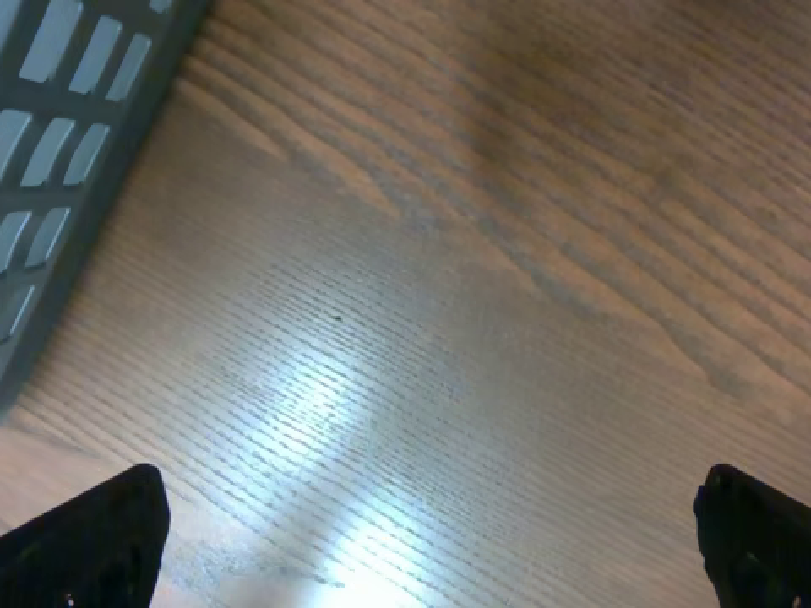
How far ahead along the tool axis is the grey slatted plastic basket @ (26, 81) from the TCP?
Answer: Estimated 3.7 in.
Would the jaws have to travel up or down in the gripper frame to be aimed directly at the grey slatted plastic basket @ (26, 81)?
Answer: It's up.
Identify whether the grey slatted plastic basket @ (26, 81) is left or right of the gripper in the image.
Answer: The answer is left.
